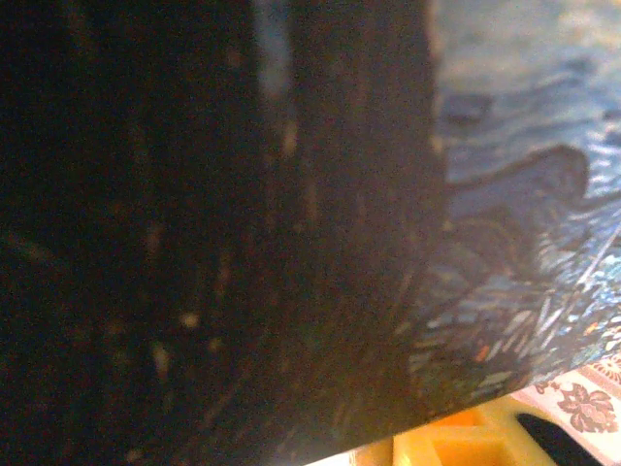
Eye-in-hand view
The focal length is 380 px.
more remote of pixel (419, 383) and pixel (167, 82): pixel (419, 383)
camera-nearest of pixel (421, 68) and pixel (592, 316): pixel (421, 68)
which nearer pixel (407, 382) or pixel (195, 181): pixel (195, 181)
lens-to-pixel (510, 192) distance: 4.7 centimeters
